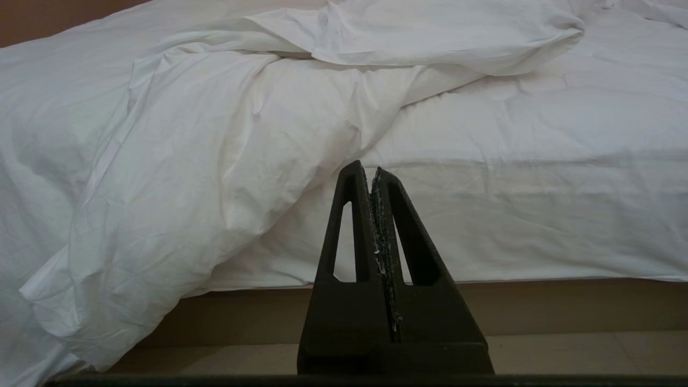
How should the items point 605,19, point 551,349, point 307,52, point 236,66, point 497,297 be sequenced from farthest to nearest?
point 605,19
point 551,349
point 497,297
point 307,52
point 236,66

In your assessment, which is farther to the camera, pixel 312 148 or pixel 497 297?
pixel 497 297

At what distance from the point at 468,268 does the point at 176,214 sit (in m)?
0.429

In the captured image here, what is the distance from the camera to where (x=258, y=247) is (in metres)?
0.544

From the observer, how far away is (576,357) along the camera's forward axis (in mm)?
758

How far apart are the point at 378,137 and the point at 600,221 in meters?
0.347

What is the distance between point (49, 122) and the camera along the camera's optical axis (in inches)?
17.98

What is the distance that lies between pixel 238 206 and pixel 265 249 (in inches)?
6.34

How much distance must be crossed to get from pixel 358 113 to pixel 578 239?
38.3cm

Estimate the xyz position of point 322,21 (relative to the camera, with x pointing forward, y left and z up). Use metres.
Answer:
(0.505, 0.030, 0.252)

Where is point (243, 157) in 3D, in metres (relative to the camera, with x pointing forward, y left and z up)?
(0.399, 0.114, 0.043)

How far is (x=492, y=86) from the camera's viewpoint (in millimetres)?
576

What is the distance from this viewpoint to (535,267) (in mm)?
555

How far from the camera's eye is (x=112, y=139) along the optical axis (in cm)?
40.2

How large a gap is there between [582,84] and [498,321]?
50.2 cm

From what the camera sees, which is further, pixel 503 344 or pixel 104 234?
pixel 503 344

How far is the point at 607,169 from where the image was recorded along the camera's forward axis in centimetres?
46.5

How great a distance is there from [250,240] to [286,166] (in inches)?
4.09

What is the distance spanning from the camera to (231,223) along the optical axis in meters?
0.401

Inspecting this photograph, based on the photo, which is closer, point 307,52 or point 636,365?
point 307,52

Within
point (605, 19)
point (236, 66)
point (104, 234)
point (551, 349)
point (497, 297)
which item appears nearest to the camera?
point (104, 234)

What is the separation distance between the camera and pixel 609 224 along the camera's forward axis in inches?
19.68

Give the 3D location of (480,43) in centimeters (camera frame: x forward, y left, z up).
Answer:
(49.2, -19.6, 21.5)
